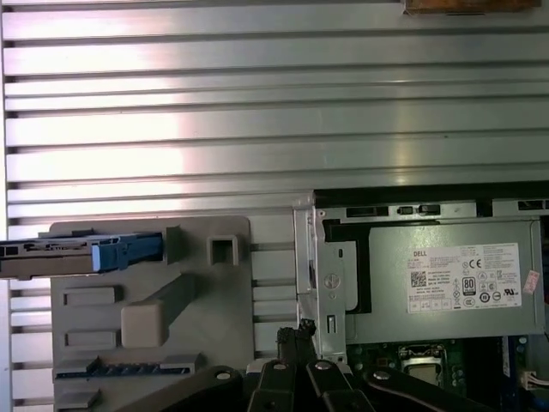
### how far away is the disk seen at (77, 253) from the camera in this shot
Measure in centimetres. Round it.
around 22 centimetres

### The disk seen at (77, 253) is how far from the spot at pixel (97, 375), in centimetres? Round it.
around 19 centimetres

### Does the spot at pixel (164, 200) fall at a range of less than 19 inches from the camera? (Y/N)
Y

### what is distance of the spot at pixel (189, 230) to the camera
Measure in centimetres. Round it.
around 37 centimetres

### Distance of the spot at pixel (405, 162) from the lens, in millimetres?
around 383 millimetres

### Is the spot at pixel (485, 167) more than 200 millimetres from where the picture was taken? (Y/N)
Y

